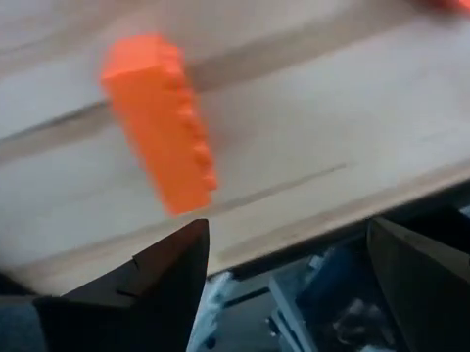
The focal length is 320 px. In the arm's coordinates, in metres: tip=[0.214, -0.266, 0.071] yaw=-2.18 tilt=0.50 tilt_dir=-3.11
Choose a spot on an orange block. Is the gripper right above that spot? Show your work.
Orange block: pixel (145, 83)
Spot straight below the gripper: (240, 135)
Offset right in the picture ≈ -0.035 m
Offset up in the picture ≈ 0.045 m
Picture right, in the arm's axes = (cos(yaw), sin(yaw)) = (cos(-2.18), sin(-2.18)) = (-0.572, -0.820)
Picture up, in the arm's axes = (-sin(yaw), cos(yaw)) = (0.820, -0.572)
Move = offset right × picture right + offset up × picture up = -0.035 × (-0.572, -0.820) + 0.045 × (0.820, -0.572) = (0.057, 0.003) m
Goal = tip + move = (0.214, -0.266) + (0.057, 0.003) = (0.271, -0.263) m
Distance to move = √(0.057² + 0.003²) = 0.057 m
Lined up (within 0.02 m)? 0.057 ≥ 0.02, so no
